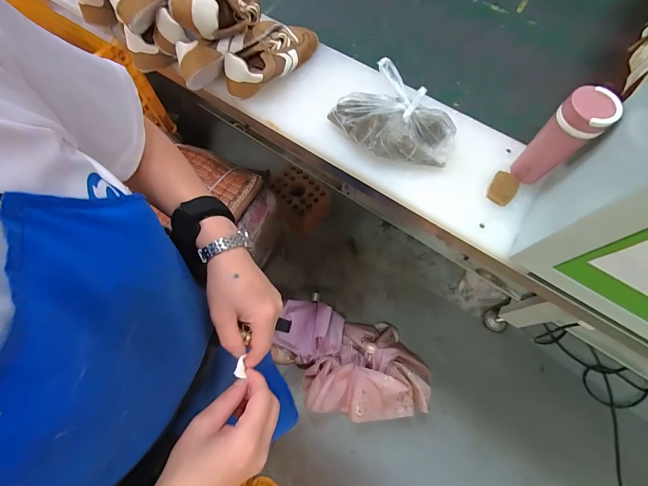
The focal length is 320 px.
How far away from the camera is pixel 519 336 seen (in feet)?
4.163

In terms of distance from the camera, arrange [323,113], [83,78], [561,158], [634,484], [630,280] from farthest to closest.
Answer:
[634,484] → [323,113] → [561,158] → [630,280] → [83,78]

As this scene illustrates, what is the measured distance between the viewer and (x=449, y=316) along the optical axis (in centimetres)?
124.7

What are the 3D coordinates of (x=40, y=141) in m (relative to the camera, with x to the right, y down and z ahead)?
(-0.151, -0.054, 0.169)

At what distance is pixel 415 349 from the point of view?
1.232 metres

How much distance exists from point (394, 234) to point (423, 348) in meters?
0.476

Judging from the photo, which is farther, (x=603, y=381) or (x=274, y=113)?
(x=603, y=381)

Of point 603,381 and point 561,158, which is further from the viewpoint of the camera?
point 603,381

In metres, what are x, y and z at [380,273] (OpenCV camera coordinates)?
(0.239, 0.127, 1.345)

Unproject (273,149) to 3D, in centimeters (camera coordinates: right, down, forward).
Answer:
(-20.3, -37.7, 127.5)

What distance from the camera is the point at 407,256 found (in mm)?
1352

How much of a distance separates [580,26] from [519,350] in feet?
3.565

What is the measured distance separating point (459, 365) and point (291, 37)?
1.169 meters

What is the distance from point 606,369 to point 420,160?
1236mm

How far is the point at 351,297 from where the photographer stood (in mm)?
1309

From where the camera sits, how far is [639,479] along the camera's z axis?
1089 millimetres

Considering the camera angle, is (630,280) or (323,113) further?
(323,113)

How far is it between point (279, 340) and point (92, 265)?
3.226 feet

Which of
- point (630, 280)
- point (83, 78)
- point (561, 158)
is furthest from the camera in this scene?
point (561, 158)

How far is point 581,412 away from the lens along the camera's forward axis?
1187 millimetres

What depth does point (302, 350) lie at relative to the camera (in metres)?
1.121

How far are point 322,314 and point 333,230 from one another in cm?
37.1

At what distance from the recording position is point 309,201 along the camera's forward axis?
126.7 cm
